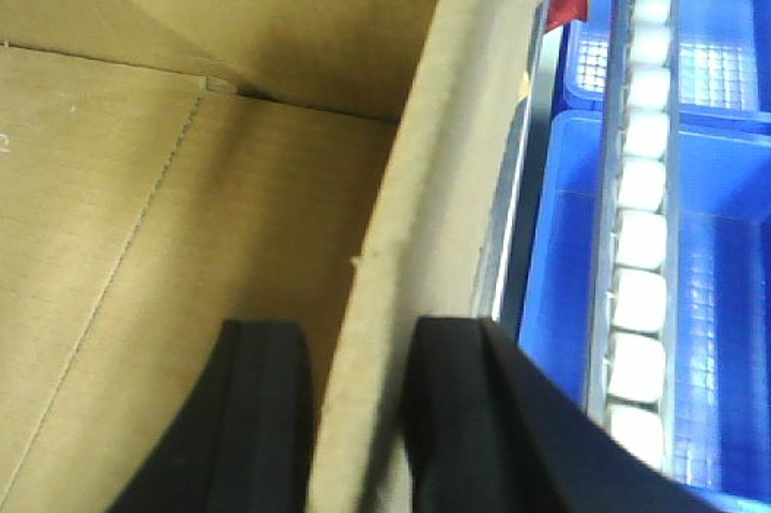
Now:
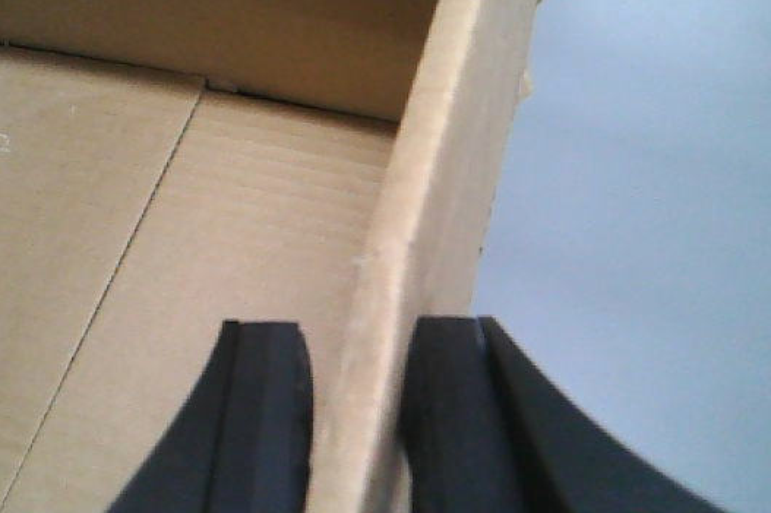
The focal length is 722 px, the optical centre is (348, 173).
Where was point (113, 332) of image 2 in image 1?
[113, 331]
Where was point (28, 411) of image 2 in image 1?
[28, 409]
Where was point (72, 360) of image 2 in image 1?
[72, 359]
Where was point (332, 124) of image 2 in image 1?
[331, 124]
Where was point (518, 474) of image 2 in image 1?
on the gripper
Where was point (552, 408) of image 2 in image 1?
on the gripper
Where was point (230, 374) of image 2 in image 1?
on the gripper
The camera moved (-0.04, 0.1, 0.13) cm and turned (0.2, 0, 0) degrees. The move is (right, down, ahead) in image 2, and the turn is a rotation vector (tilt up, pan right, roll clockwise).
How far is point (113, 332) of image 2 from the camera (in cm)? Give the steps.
Match in image 1: (113, 331)
Lens distortion: small
With the camera's turn undone = (113, 331) rotated by (-0.2, 0, 0) degrees = (113, 334)
Shift in y = 334 - 332 = 2 px, too small to triangulate
Depth ≈ 31.0 cm
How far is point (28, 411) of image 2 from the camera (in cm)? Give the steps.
Match in image 1: (28, 409)
Lens distortion: small
With the camera's turn undone = (28, 409) rotated by (-0.2, 0, 0) degrees = (28, 412)
Shift in y = 412 - 411 = 1 px, too small to triangulate
Depth ≈ 29.7 cm
